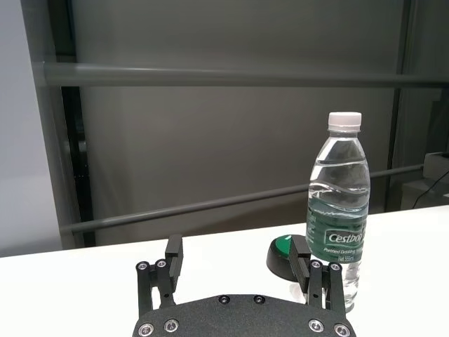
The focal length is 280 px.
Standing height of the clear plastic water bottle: 21.7 cm
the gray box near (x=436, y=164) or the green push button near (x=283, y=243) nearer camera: The green push button
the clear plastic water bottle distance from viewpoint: 27.5 cm
